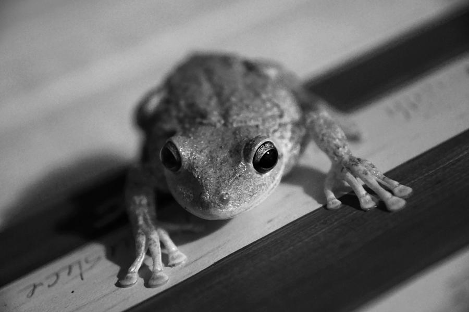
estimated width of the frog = 2.9cm
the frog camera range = 11.1cm
